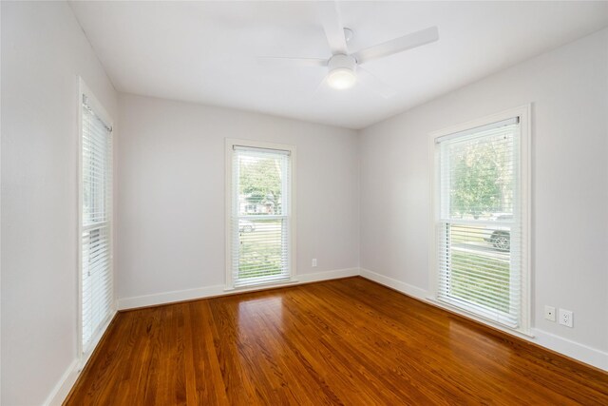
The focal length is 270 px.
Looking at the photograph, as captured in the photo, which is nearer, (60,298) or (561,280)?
(60,298)

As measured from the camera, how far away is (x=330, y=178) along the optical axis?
4.30 m

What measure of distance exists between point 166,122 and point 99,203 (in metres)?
1.28

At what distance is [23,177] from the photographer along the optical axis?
1.24m

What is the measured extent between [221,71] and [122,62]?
85cm

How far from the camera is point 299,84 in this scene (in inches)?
110

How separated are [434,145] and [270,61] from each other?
226 centimetres

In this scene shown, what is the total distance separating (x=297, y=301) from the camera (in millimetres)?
3289

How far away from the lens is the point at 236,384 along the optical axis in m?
1.80

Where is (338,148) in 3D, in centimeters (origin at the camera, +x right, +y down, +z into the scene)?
(57, -89, 437)

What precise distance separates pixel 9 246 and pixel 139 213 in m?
2.06

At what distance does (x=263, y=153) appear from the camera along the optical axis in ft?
12.4

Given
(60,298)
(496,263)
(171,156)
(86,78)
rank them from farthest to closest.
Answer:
(171,156) → (496,263) → (86,78) → (60,298)

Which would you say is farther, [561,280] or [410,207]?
[410,207]

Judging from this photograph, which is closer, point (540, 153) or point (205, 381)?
point (205, 381)

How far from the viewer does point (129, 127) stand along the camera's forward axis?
306 centimetres

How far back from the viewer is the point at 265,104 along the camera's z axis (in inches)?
132

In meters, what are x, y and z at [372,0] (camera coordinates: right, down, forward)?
(0.43, -1.26, 1.66)

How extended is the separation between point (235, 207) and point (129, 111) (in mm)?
1634

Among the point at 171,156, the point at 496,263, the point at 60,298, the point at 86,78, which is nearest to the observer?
the point at 60,298

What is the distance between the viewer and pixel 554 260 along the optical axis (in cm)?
219

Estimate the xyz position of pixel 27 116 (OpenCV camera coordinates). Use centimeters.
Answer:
(-132, -41, 127)

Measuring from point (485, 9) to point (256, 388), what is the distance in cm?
291
